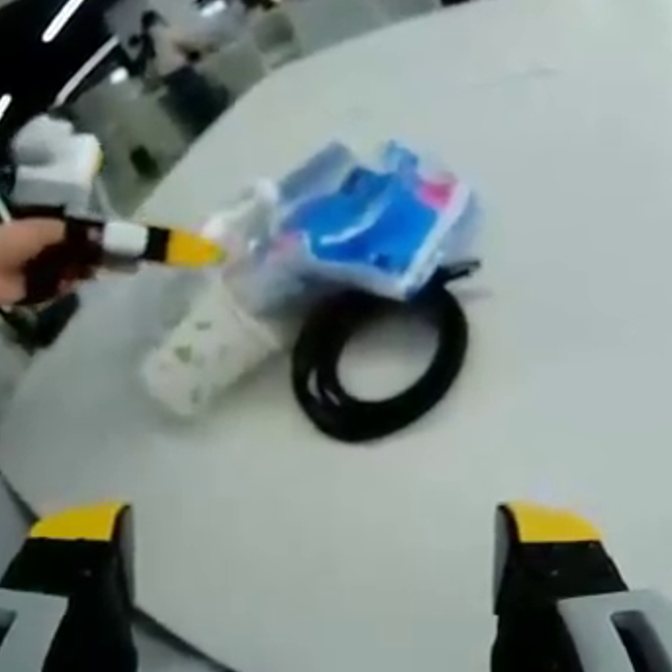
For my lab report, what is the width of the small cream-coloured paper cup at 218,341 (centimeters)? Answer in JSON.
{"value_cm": 4.9}

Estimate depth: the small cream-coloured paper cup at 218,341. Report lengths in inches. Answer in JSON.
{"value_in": 9.7}

